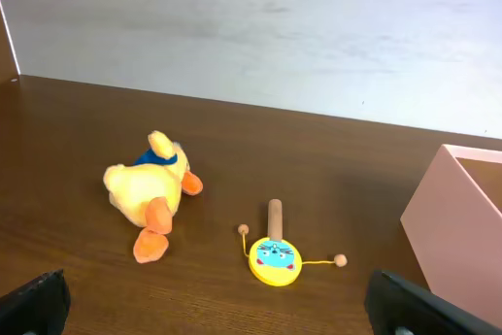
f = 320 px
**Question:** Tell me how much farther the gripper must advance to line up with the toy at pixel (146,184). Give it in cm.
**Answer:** 19.9 centimetres

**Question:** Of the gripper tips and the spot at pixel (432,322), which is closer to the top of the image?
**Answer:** the gripper tips

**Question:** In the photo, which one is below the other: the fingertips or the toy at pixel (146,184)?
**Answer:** the fingertips

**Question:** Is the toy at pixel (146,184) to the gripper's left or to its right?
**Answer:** left

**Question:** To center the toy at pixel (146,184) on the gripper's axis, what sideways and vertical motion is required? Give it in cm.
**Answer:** 7.1 centimetres left, 7.0 centimetres down

